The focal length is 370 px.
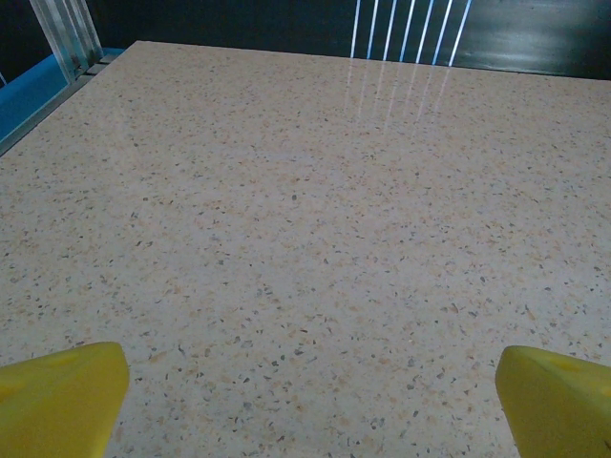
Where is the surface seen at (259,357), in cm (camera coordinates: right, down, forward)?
(-2.2, 6.1, 17.5)

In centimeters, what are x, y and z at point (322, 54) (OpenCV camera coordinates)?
(2.0, -20.3, 43.2)

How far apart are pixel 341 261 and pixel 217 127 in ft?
0.557

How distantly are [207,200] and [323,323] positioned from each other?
0.117m

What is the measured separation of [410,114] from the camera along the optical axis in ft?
1.111

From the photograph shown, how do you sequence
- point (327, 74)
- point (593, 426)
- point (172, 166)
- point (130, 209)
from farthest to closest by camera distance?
point (327, 74) > point (172, 166) > point (130, 209) > point (593, 426)

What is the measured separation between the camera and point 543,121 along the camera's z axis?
33.8 centimetres

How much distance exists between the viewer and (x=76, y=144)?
0.947ft

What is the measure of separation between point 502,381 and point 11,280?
0.773ft

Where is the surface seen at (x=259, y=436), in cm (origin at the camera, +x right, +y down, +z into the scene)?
(-1.9, 8.6, 15.2)

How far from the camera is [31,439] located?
2.53 inches

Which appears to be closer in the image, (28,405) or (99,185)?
(28,405)

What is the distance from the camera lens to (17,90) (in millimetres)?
375

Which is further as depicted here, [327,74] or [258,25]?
[258,25]

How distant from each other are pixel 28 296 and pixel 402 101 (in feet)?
1.075

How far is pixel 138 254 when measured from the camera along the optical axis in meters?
0.216

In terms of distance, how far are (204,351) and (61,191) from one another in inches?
6.44

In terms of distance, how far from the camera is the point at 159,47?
42.5 cm

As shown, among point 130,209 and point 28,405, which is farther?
point 130,209

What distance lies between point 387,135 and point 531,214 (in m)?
0.125

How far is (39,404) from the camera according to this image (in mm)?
66

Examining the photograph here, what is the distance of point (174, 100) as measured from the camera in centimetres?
34.1

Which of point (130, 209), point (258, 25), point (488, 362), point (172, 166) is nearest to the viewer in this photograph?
point (488, 362)
